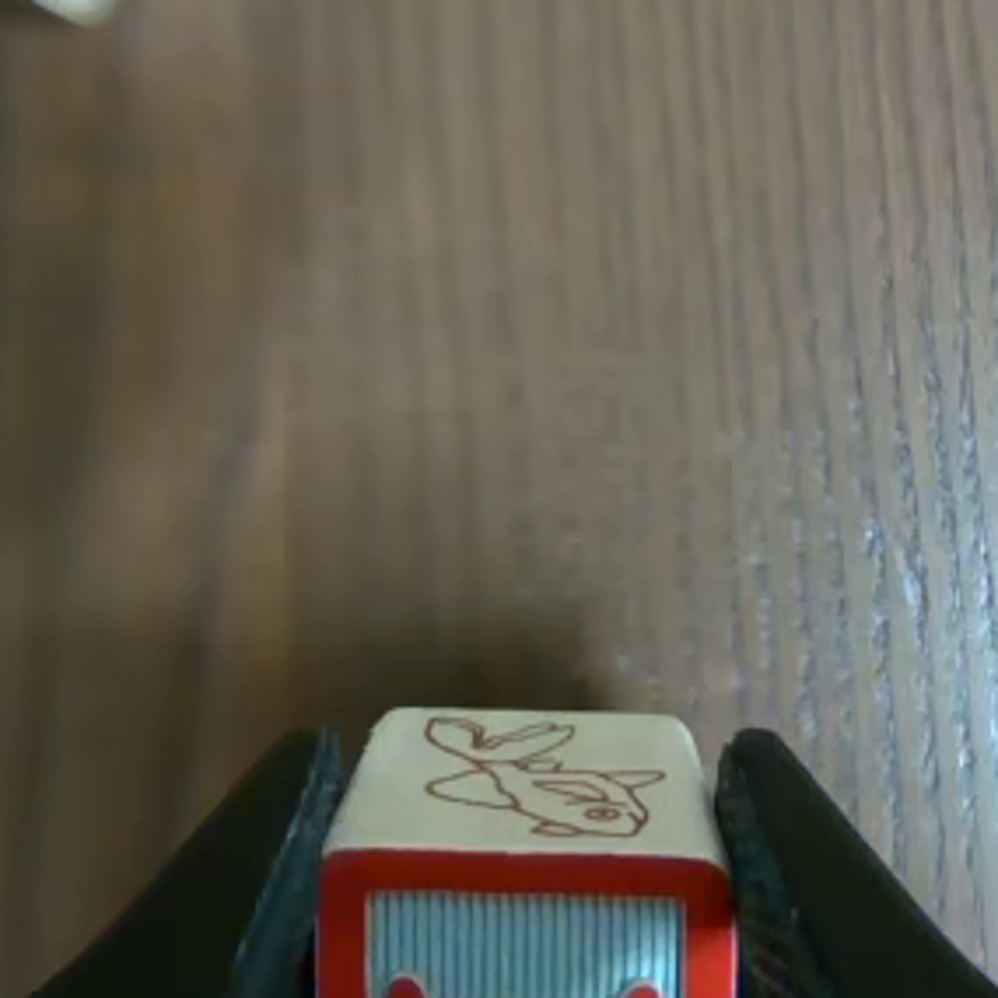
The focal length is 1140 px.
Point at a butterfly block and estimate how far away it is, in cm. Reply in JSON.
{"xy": [527, 891], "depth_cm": 7.7}
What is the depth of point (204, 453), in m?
0.13
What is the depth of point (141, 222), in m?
0.13
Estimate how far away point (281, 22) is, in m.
0.13
